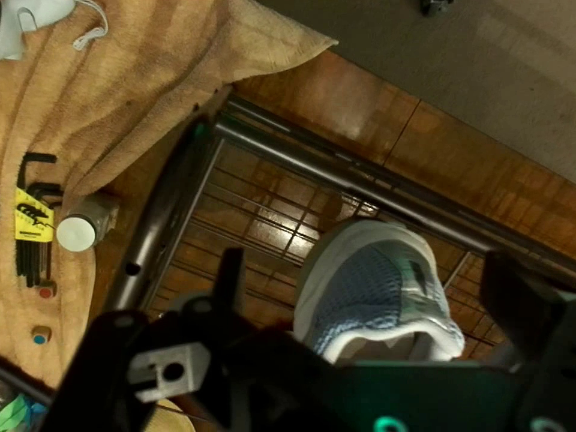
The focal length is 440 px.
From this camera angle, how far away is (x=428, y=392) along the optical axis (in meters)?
0.089

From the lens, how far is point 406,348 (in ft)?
0.856

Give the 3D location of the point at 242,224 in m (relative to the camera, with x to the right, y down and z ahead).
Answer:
(-0.066, 0.012, 0.625)

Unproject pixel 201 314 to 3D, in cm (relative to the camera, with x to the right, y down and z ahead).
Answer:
(-2.2, 2.5, 11.1)

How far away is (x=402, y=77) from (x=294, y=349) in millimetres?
1341

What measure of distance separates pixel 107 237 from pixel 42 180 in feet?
0.362

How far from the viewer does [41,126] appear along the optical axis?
1.776 ft

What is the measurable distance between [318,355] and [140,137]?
0.502m

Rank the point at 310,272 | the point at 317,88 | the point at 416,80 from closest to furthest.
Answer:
the point at 310,272, the point at 317,88, the point at 416,80

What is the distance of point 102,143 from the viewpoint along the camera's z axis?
552mm

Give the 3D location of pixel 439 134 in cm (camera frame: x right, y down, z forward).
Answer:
(20.6, -11.2, 60.6)

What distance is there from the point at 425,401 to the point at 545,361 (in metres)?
0.026

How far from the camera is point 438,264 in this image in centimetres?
66.4

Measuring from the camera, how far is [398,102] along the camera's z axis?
23.12 inches

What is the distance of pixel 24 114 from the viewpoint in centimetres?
52.6

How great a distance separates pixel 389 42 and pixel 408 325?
4.021ft

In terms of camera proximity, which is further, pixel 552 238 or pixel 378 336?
pixel 552 238

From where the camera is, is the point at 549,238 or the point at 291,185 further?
the point at 549,238

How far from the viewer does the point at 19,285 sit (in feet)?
2.013

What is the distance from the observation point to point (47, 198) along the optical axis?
575mm

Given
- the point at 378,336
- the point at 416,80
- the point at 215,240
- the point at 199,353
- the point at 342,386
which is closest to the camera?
the point at 342,386

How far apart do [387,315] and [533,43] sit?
55.67 inches

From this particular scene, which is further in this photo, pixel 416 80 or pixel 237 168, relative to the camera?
pixel 416 80
